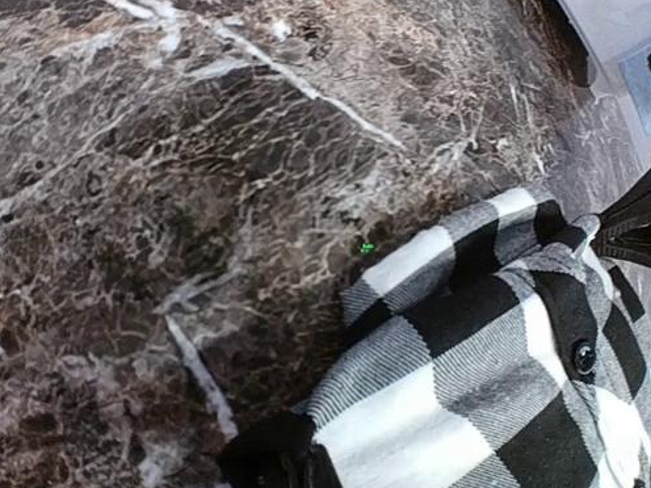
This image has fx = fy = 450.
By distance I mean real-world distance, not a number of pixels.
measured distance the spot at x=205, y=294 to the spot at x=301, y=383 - 3.6 cm
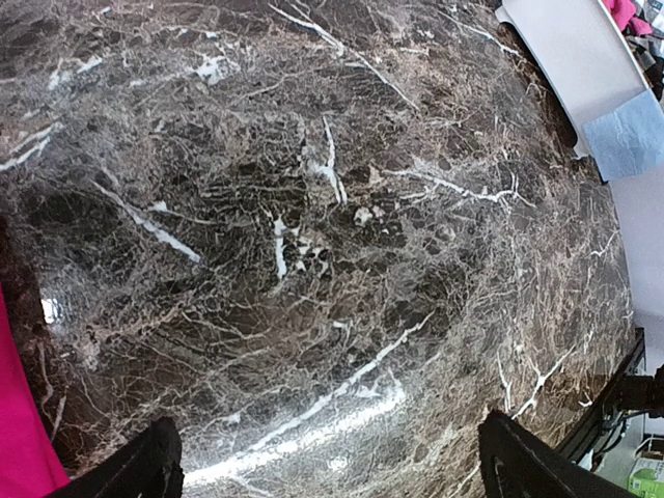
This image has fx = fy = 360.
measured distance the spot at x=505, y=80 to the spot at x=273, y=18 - 32.7 cm
